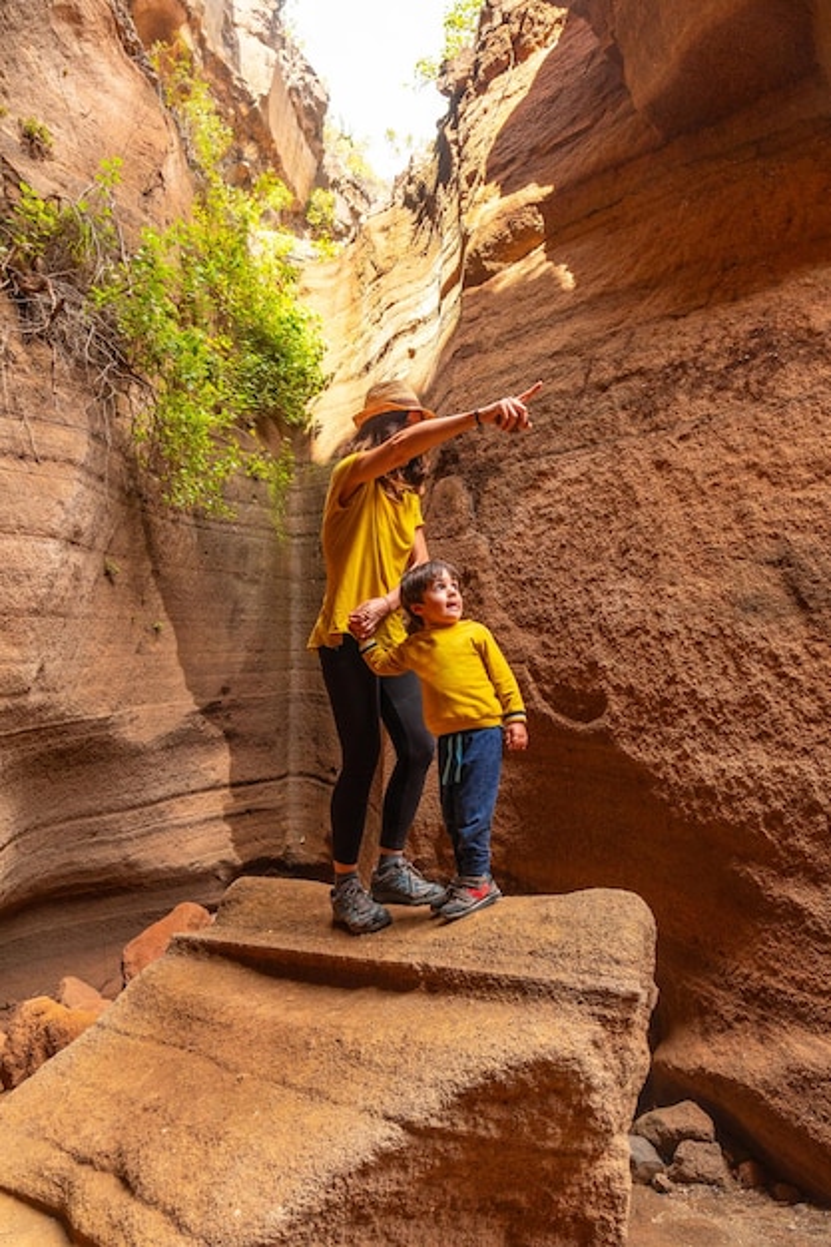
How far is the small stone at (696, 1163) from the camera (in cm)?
271.7
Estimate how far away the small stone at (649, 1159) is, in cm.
272.5
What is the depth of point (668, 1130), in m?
2.830
